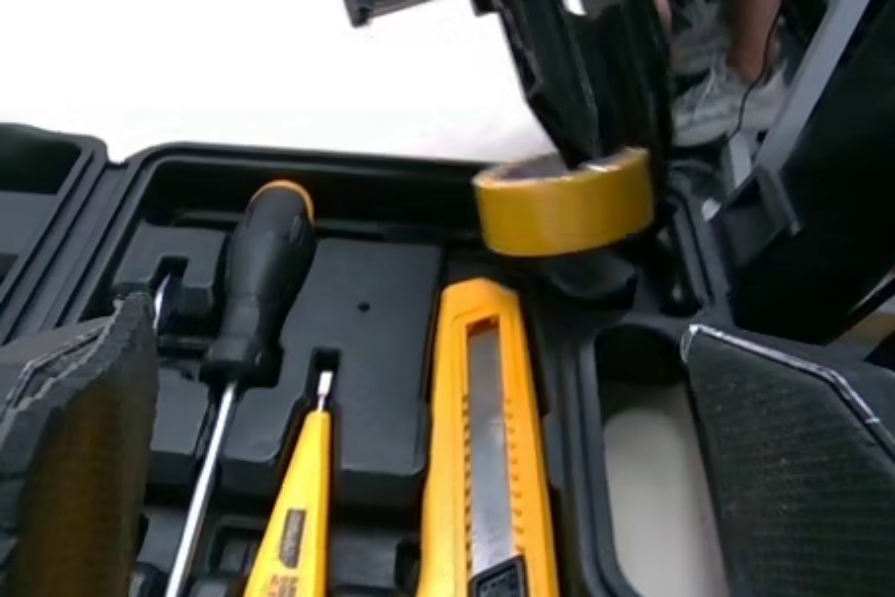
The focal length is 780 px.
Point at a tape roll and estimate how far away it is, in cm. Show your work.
Location: (542, 208)
Edge pixels: (481, 215), (653, 191)
Size in pixels = sqrt((653 - 481)^2 + (215 - 191)^2) = 174 px
Actual size: about 4.8 cm
Distance = focal length * actual size / size in pixels = 780 * 4.8 / 174 = 21.5 cm
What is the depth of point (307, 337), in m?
0.22
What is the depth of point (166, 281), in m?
0.24
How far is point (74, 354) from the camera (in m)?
0.08
